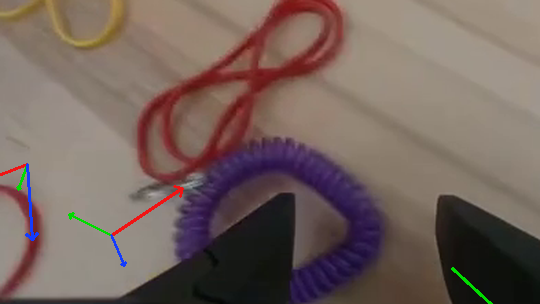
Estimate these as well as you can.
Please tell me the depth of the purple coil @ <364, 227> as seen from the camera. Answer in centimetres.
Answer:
11.8 centimeters
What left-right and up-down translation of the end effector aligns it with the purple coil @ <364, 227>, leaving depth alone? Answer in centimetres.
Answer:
0.2 centimeters left, 0.8 centimeters down
